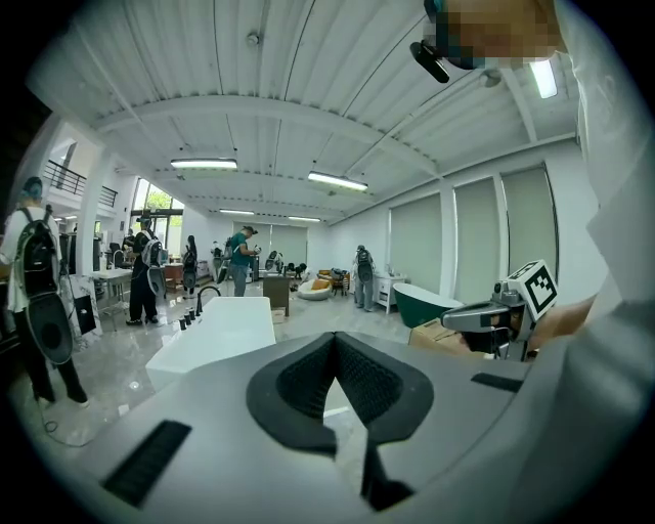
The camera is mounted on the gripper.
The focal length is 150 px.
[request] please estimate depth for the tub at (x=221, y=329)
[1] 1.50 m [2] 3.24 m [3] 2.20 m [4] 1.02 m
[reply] 4
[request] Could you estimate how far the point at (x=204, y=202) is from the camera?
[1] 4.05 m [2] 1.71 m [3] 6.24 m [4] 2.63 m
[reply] 1
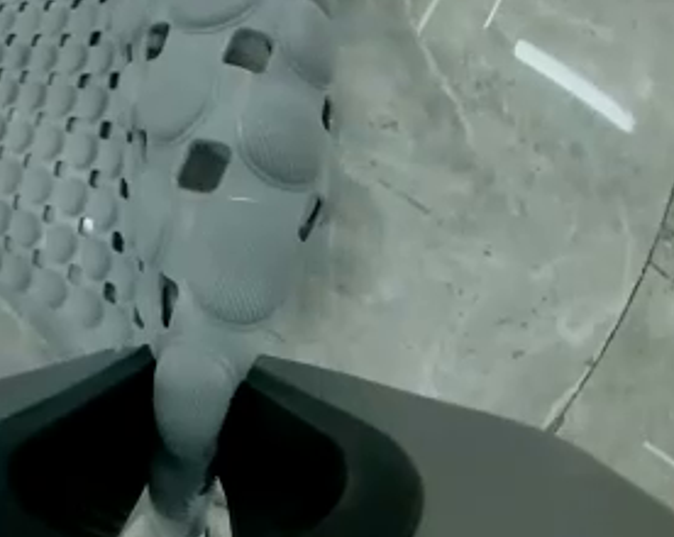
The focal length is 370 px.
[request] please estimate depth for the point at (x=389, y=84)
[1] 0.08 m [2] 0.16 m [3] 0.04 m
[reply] 2
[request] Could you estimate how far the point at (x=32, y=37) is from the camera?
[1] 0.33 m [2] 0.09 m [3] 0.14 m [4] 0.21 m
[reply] 3
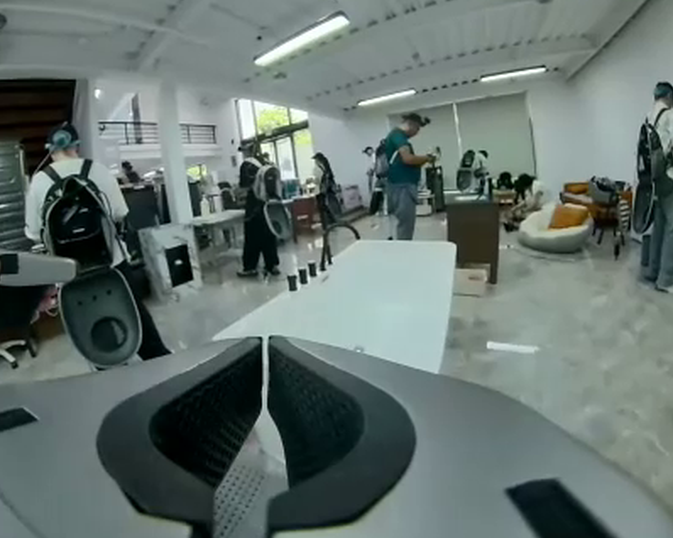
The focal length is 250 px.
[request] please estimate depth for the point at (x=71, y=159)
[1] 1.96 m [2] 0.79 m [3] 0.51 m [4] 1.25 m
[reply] 2
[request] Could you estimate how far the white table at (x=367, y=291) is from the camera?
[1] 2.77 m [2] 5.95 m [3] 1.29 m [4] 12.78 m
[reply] 3
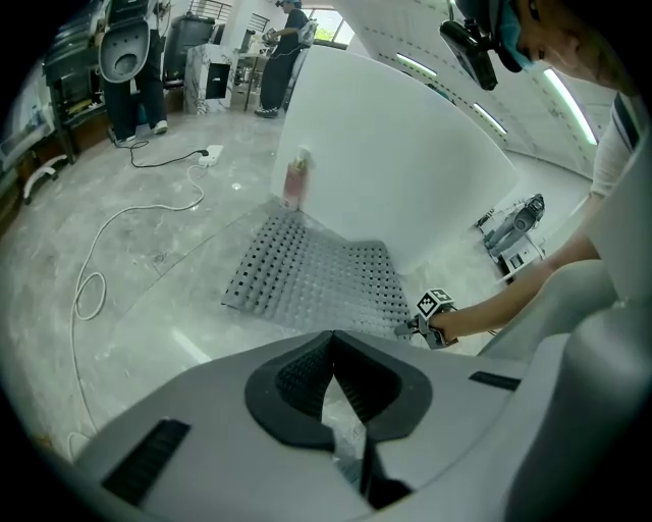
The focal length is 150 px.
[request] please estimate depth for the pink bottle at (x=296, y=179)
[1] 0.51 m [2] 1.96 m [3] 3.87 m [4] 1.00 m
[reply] 1
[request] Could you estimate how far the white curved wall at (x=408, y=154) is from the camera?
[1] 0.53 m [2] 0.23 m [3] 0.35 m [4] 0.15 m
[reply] 3
